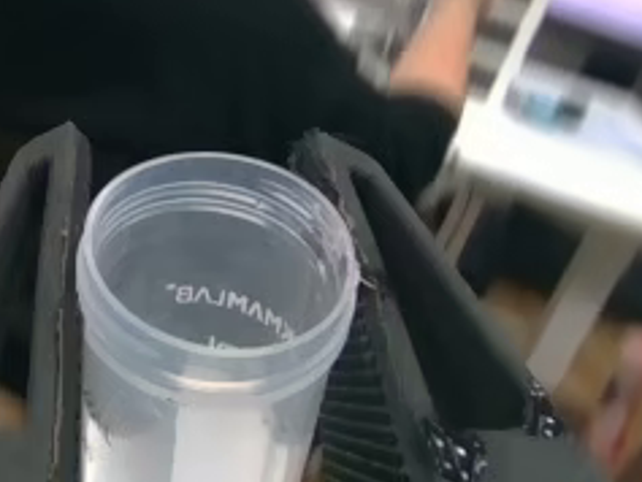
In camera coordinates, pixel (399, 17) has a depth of 1.90m.
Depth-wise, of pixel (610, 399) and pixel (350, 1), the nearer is pixel (610, 399).
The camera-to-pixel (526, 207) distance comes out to 2.89m.
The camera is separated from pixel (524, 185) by 1.44m.
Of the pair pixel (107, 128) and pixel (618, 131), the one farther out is pixel (618, 131).
